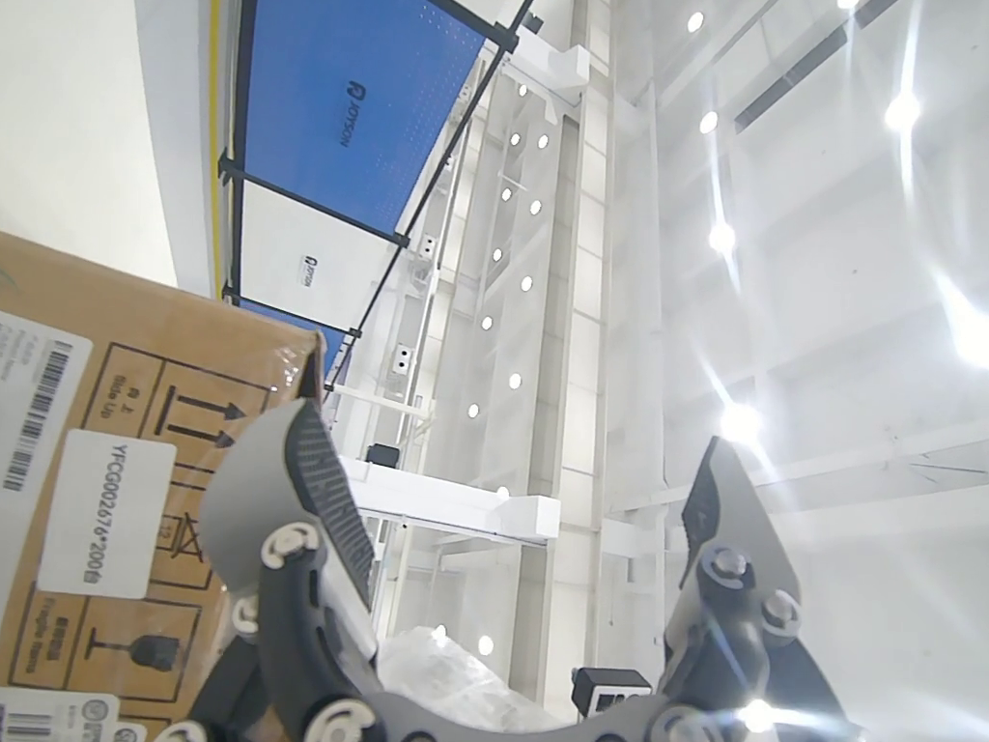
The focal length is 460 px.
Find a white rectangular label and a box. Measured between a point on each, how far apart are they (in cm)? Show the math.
White rectangular label: pixel (112, 485), depth ≈ 12.3 cm
Box: pixel (151, 368), depth ≈ 13.4 cm
Gap across the image ≈ 3.4 cm
Depth gap = 13.4 - 12.3 = 1.1 cm
Straight-line distance = √(gap across the image² + depth gap²) = √(3.4² + 1.1²) = 3.6 cm
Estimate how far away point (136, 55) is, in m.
0.28
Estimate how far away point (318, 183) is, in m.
2.67
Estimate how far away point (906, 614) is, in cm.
335.4
